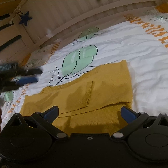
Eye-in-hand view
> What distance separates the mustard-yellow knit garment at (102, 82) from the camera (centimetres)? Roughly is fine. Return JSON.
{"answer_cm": 23}
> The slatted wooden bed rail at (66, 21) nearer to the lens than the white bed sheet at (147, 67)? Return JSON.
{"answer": false}
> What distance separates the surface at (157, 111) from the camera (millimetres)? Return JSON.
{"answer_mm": 119}
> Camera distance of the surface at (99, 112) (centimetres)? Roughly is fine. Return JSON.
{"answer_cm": 18}
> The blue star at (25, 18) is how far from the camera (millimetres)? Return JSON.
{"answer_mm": 974}
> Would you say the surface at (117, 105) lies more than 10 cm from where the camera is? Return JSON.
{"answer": true}
